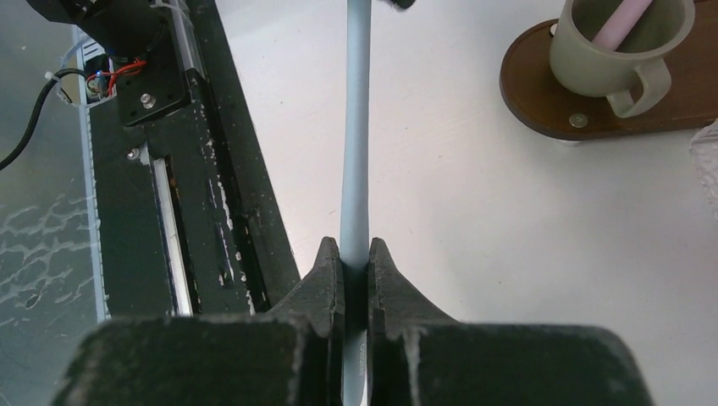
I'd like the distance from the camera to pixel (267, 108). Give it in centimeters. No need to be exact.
33 cm
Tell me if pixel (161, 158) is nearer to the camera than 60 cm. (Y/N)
Y
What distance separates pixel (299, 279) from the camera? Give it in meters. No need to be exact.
0.28 m
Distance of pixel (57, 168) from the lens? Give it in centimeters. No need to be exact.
35 cm
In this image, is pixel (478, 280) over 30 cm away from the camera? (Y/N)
N
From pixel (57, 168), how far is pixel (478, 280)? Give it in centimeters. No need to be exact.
40 cm
